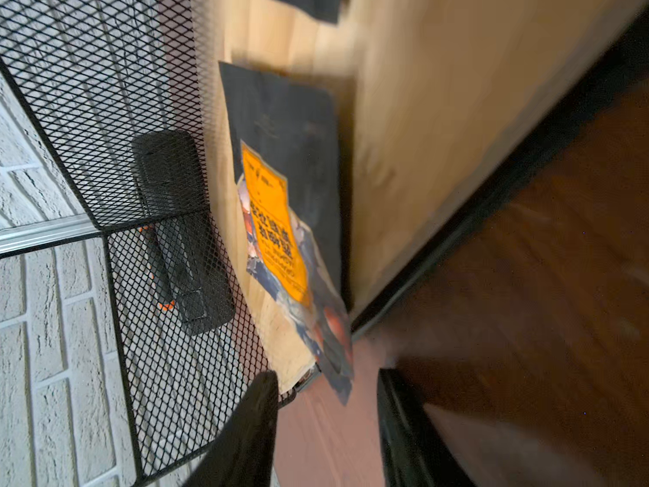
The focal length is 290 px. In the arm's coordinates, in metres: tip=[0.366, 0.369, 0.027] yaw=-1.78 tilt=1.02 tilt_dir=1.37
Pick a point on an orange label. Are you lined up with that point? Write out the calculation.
Orange label: pixel (283, 219)
Spot straight below the gripper: (372, 368)
Error right in the picture: about -0.033 m
Error up in the picture: about 0.044 m
Picture right, in the arm's axes = (cos(yaw), sin(yaw)) = (cos(-1.78), sin(-1.78)) = (-0.208, -0.978)
Picture up, in the arm's axes = (-sin(yaw), cos(yaw)) = (0.978, -0.208)
Move = error right * picture right + error up * picture up = -0.033 * (-0.208, -0.978) + 0.044 * (0.978, -0.208) = (0.050, 0.023) m
Target = tip + move = (0.366, 0.369) + (0.050, 0.023) = (0.416, 0.392) m
Distance to move = sqrt(0.050^2 + 0.023^2) = 0.055 m
Lined up (within 0.02 m)? 0.055 >= 0.02, so no
